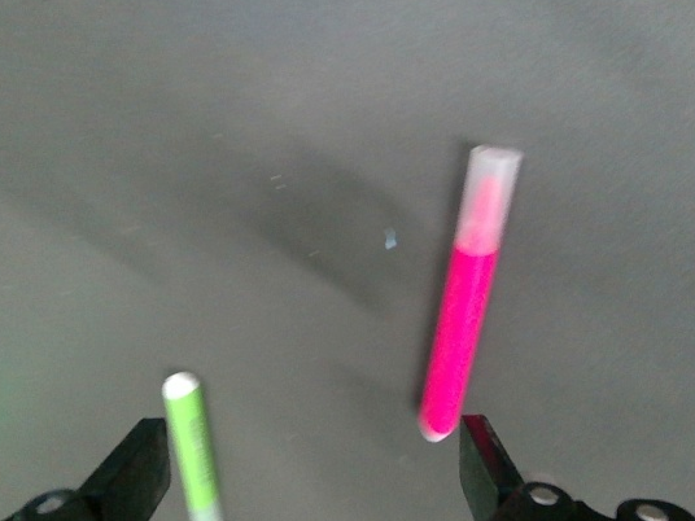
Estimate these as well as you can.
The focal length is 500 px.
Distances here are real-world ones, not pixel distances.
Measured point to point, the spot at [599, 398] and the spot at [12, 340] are 31 cm apart.
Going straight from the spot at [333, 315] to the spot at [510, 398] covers 9 cm.
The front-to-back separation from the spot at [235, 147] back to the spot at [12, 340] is 9 cm.
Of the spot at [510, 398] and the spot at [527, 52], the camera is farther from the spot at [510, 398].
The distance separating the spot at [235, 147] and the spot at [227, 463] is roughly 19 cm.
